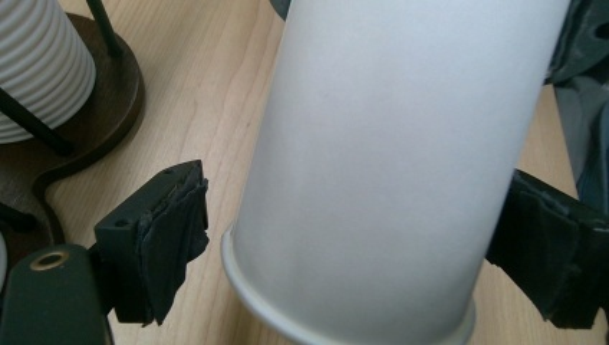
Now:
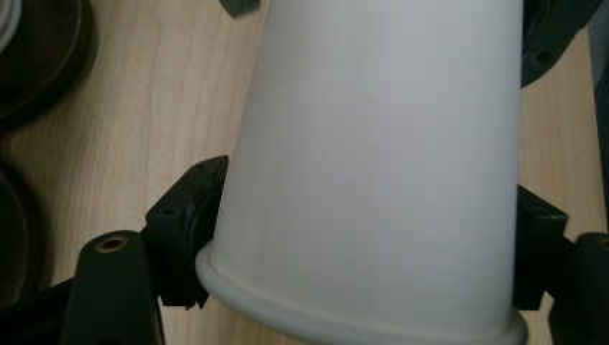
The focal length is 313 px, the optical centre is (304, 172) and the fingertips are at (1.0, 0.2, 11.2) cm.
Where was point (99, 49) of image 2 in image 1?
[144, 120]
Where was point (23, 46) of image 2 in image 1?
[88, 113]
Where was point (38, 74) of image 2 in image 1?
[94, 135]
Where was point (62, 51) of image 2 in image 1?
[116, 119]
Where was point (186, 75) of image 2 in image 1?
[211, 145]
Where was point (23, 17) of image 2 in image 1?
[93, 93]
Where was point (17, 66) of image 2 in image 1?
[79, 129]
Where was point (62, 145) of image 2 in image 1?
[98, 195]
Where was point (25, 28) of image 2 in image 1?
[92, 101]
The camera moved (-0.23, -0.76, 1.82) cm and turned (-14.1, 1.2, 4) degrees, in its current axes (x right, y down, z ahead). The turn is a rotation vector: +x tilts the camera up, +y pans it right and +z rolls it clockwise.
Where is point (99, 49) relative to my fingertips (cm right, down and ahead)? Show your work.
Same point in image 1: (144, 120)
Lens distortion: small
With the camera's turn undone = (144, 120) rotated by (14.1, -1.2, -4) degrees = (117, 48)
Disparity in x = 117 - 99 = 18 px
Pixels from centre = 117 - 304 = -187 px
Depth = (focal length × move right - pixels from centre × move ahead) / disparity = (313 × (-0.23) - (-187) × 1.82) / 18 = (-71.99 - (-340.34)) / 18 = 268.35 / 18 = 14.9 cm
Right of the camera = (x - centre x) × depth / focal length = (99 - 304) × 14.9 / 313 = -9.8 cm
Down from the camera = (y - centre y) × depth / focal length = (49 - 172) × 14.9 / 313 = -5.9 cm
Offset = (right, down, depth) - fingertips = (-9.8, -5.9, 14.9) - (1.0, 0.2, 11.2) = (-10.8, -6.1, 3.7) cm
Between the fingers? no
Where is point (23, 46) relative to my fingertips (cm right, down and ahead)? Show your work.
Same point in image 1: (88, 113)
Lens distortion: small, but the shift is too small to rely on once the turn is undone
Estimated depth ≈ 12.9 cm
Right of the camera = (x - centre x) × depth / focal length = (23 - 304) × 12.9 / 313 = -11.6 cm
Down from the camera = (y - centre y) × depth / focal length = (46 - 172) × 12.9 / 313 = -5.2 cm
Offset = (right, down, depth) - fingertips = (-11.6, -5.2, 12.9) - (1.0, 0.2, 11.2) = (-12.6, -5.4, 1.7) cm
Between the fingers? no
